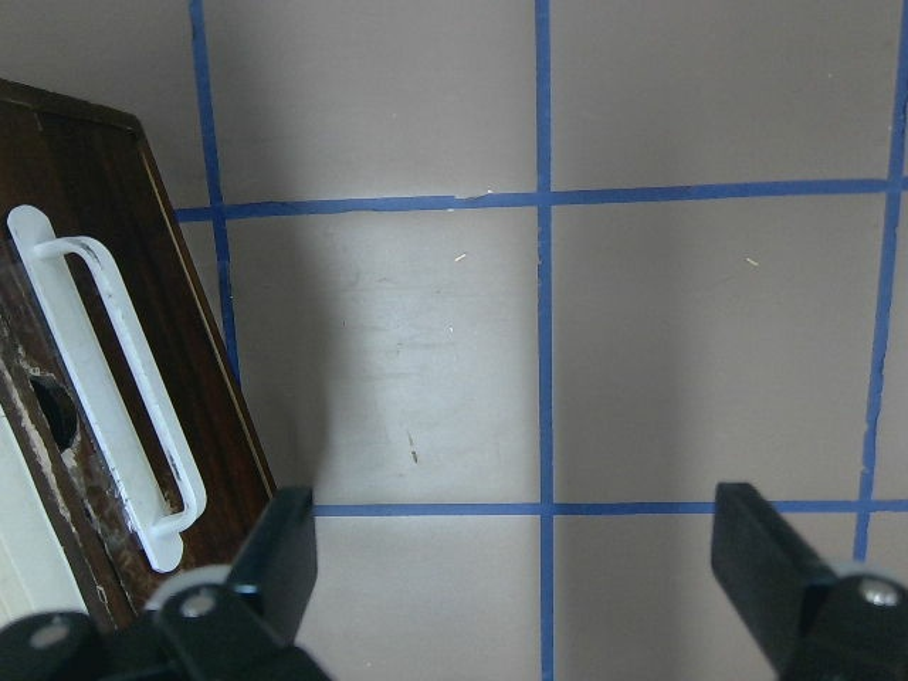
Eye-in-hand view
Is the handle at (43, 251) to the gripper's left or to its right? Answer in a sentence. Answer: Compared with the jaws, the handle at (43, 251) is off to the left.
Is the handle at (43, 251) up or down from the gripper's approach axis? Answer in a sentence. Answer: In gripper coordinates, the vertical direction toward the handle at (43, 251) is up.
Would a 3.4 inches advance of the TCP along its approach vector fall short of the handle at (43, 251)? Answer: Yes
